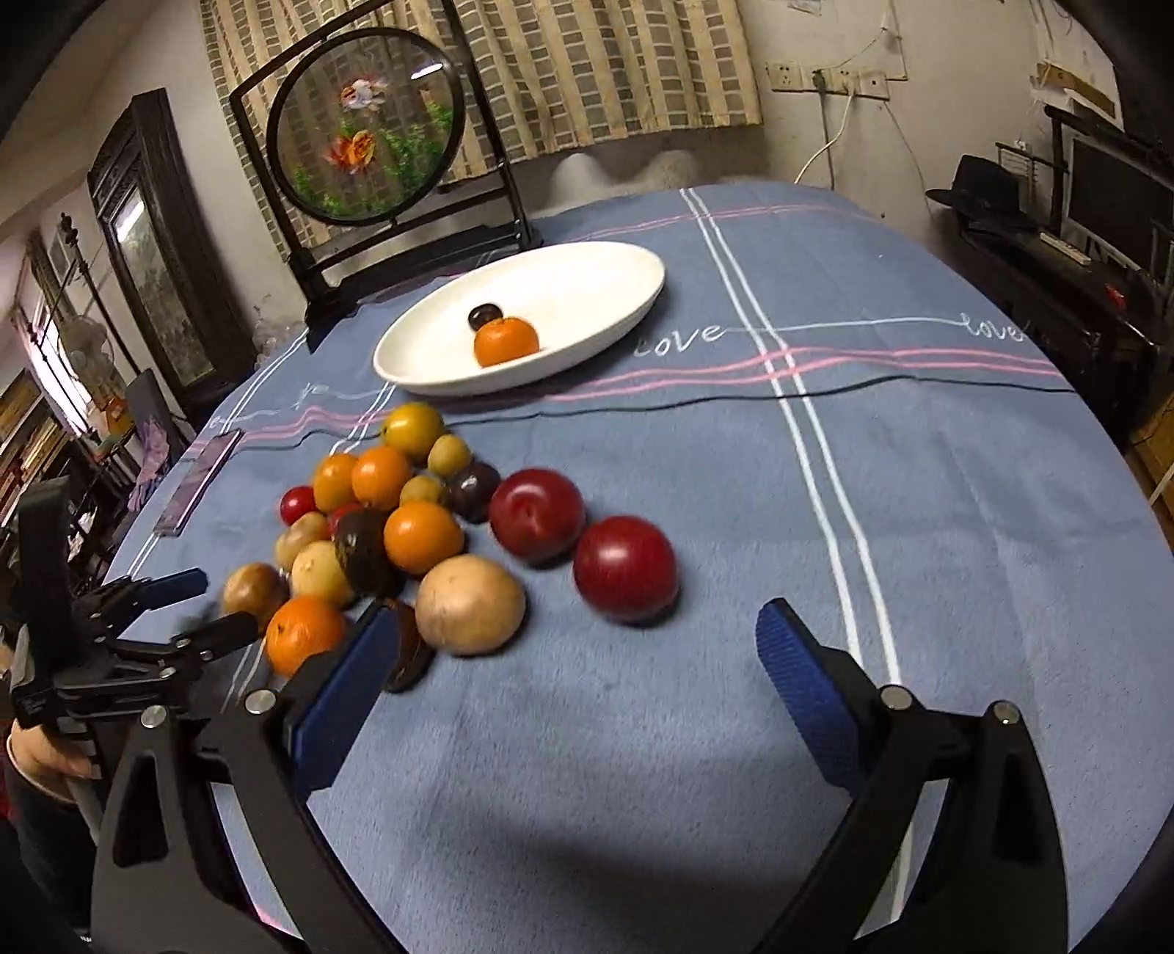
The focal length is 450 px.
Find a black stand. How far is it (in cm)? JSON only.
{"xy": [366, 124], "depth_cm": 39.8}
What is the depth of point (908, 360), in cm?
20.9
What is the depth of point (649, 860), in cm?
10.3
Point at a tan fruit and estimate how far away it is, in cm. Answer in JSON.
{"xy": [469, 602], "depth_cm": 16.1}
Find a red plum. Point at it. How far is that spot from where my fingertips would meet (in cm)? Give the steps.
Where the fingertips would meet: at (584, 603), depth ≈ 12.9 cm
Red plum: at (624, 567), depth ≈ 15.1 cm
Forward = object depth - fingertip depth = 15.1 - 12.9 = 2.2 cm
Right of the fingertips ≈ 1.4 cm
Down from the fingertips ≈ -0.6 cm
Total distance = √(forward² + right² + down²) = √(2.2² + 1.4² + (-0.6)²) = 2.7 cm
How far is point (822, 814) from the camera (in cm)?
9.6
